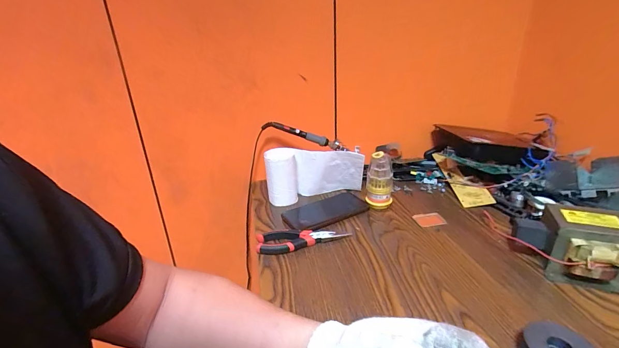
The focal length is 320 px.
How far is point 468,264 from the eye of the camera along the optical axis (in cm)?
46.0

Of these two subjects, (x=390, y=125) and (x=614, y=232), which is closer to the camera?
(x=614, y=232)

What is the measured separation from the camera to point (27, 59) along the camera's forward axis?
57.9 cm

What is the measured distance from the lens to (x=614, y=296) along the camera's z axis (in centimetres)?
39.3

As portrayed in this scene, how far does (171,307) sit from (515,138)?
751 mm

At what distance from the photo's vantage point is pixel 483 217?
567 mm

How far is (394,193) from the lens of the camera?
66.9 centimetres

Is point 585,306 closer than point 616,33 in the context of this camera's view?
Yes

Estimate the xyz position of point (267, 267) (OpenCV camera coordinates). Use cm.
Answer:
(-6.5, 14.5, 48.9)

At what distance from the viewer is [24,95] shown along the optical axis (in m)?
0.607

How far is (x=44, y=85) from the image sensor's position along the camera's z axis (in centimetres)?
61.4

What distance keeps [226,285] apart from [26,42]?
0.580m

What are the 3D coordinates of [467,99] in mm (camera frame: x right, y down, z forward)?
(342, -162, 687)

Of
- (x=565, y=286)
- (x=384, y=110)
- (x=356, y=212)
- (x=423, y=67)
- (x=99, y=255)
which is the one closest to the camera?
(x=99, y=255)

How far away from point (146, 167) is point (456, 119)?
0.746 meters

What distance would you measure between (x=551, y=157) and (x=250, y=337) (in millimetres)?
640

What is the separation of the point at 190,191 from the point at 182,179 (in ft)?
0.120

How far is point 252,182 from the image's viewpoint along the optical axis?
78.3 centimetres

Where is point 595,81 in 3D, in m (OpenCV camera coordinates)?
(0.664, -0.215, 0.733)

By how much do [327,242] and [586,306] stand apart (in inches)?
13.43

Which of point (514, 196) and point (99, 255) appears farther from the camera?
point (514, 196)

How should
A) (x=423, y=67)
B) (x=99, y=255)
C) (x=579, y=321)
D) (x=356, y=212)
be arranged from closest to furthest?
(x=99, y=255)
(x=579, y=321)
(x=423, y=67)
(x=356, y=212)

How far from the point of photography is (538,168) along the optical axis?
60.3 cm
